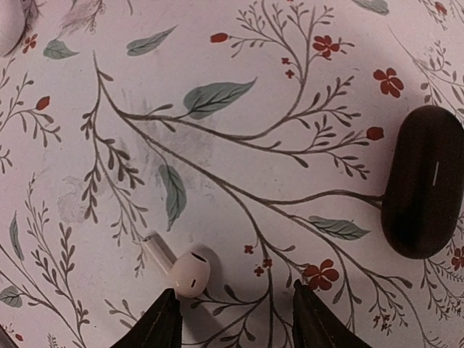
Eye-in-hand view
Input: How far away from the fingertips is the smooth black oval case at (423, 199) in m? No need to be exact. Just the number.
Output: 0.08
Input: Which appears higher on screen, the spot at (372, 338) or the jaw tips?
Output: the jaw tips
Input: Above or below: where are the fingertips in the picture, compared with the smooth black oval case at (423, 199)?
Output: below
